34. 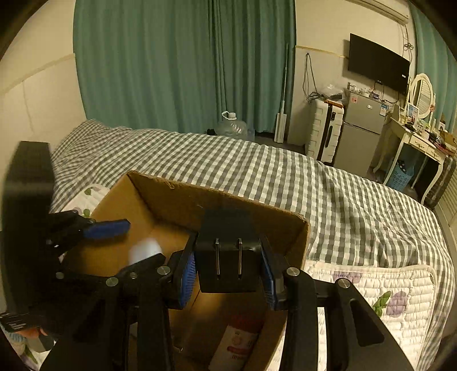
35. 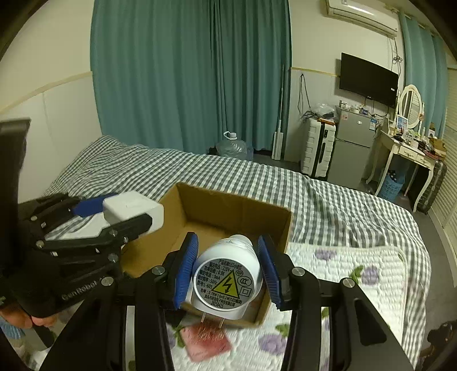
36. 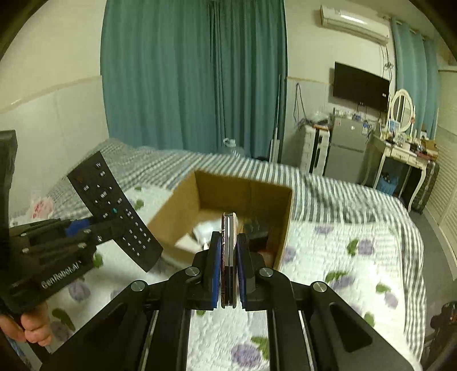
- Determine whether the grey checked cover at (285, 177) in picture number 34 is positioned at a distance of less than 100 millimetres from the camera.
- No
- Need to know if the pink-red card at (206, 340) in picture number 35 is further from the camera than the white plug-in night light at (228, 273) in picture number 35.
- Yes
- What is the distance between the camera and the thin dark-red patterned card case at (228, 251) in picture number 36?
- About 104 millimetres from the camera.
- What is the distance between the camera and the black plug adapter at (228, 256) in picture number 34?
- It's roughly 94 millimetres from the lens.
